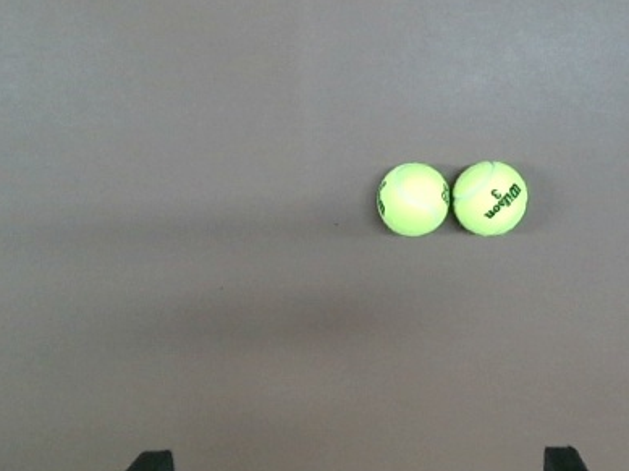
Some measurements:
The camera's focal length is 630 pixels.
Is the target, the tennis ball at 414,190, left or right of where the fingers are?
Right, no doubt.
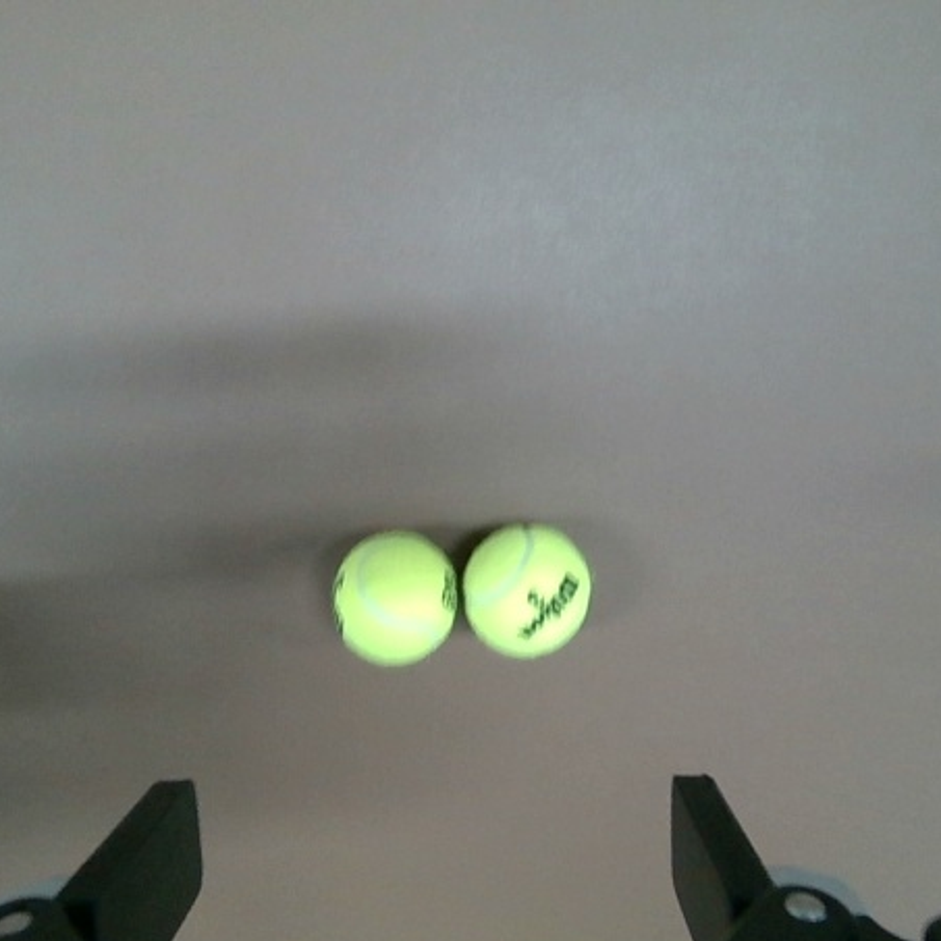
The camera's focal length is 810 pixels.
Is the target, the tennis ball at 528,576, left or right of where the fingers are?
Right, no doubt.
